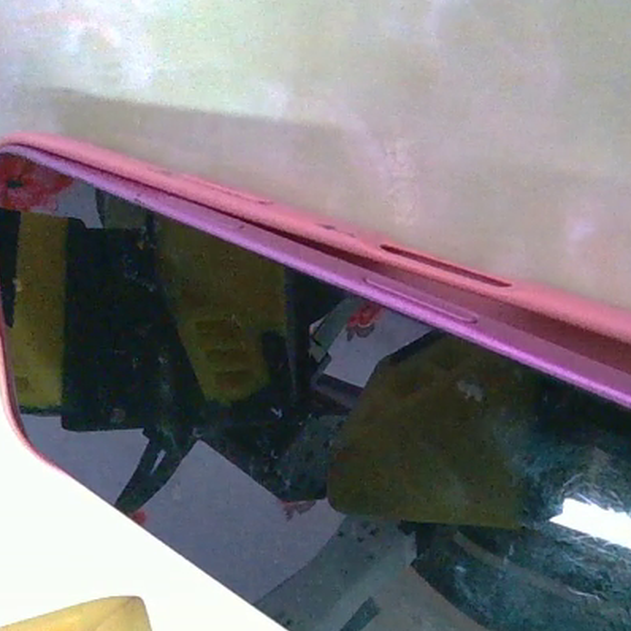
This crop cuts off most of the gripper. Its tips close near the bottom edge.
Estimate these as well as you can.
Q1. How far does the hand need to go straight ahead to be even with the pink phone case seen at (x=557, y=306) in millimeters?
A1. 18 millimeters.

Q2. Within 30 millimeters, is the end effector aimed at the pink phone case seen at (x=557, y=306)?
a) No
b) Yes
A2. a) No

